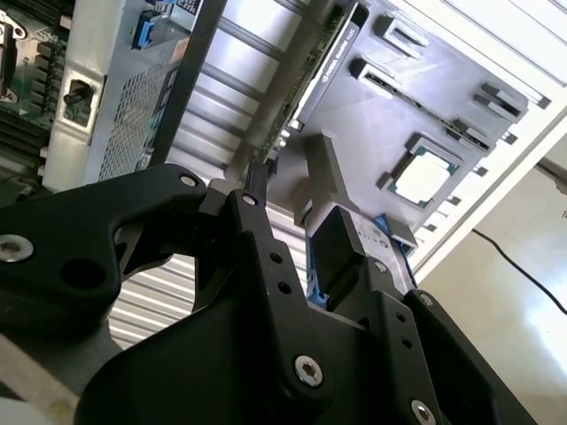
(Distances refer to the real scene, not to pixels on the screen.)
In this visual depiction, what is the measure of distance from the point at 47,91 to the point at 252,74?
0.571ft

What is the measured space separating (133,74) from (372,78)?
0.615 ft

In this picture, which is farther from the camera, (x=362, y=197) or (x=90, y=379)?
(x=362, y=197)

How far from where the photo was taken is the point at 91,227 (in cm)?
7.3

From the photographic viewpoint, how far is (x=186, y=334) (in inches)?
2.59

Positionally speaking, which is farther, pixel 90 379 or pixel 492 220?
pixel 492 220

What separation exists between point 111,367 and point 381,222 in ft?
1.123

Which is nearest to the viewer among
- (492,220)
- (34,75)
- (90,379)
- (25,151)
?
(90,379)

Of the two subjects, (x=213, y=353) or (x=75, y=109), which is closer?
(x=213, y=353)

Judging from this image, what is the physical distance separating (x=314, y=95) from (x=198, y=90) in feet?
0.415

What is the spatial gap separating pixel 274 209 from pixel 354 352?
0.997 feet

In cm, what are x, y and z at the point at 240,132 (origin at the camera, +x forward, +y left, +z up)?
(33.6, 4.0, 7.6)

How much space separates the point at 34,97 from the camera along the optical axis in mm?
294

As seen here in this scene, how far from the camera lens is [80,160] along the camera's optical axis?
167 mm

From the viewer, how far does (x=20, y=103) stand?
0.977 feet

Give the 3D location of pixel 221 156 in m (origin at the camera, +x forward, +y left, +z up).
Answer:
(0.348, 0.061, 0.055)

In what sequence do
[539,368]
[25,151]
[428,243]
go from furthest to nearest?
[539,368] → [428,243] → [25,151]

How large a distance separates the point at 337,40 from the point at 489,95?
0.542ft

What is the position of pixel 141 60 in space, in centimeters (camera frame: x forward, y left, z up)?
(18.3, 7.4, 8.0)

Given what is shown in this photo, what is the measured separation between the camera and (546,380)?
76.76 inches

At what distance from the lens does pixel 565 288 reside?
159.2 cm

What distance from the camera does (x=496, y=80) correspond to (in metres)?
0.306

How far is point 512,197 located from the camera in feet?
4.381
